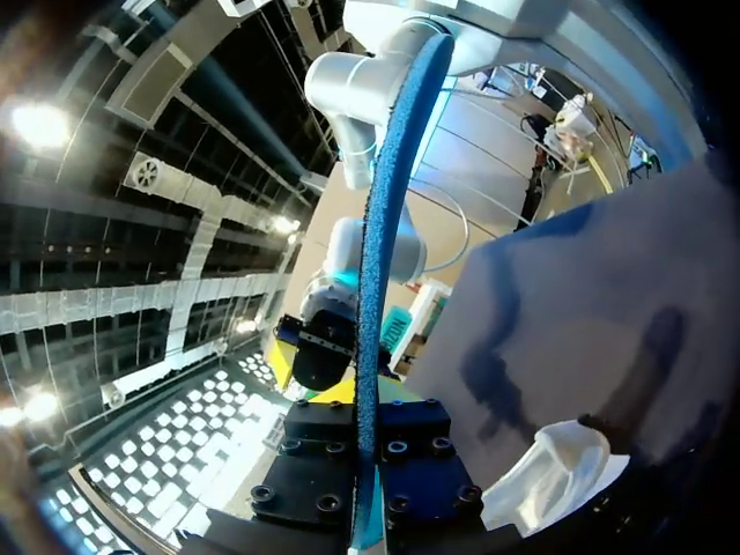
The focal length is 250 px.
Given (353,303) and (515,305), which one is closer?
(353,303)

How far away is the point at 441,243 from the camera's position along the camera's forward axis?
210.6 cm

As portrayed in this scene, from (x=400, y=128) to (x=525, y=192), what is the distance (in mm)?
2692

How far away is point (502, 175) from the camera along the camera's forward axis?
6.593 ft

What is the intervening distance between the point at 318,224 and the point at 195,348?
7.57m

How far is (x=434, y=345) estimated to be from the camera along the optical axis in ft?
2.88

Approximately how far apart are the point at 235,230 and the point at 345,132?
7.46 m

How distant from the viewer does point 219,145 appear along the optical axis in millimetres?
4459

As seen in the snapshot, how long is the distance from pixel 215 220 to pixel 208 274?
1799 millimetres

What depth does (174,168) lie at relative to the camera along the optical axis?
3.44 meters

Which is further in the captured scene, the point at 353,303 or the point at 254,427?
the point at 254,427

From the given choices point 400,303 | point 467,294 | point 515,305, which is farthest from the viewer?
point 400,303

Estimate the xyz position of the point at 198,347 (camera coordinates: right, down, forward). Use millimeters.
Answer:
(-5848, 2206, 6763)

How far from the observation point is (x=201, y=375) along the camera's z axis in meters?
6.78

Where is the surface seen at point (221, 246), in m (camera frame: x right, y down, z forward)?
(-4.477, -1.122, 6.473)

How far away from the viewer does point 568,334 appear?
0.27 meters

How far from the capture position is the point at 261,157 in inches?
233.66

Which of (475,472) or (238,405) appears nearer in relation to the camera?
(475,472)

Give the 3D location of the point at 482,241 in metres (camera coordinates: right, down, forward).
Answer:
(1.069, -0.395, 2.078)

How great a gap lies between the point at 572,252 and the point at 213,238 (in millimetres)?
7233

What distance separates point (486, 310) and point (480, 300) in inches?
3.06

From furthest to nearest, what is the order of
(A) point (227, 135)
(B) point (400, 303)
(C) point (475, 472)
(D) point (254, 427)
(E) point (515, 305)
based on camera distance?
1. (D) point (254, 427)
2. (A) point (227, 135)
3. (B) point (400, 303)
4. (E) point (515, 305)
5. (C) point (475, 472)

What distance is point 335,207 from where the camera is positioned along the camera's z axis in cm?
213.6
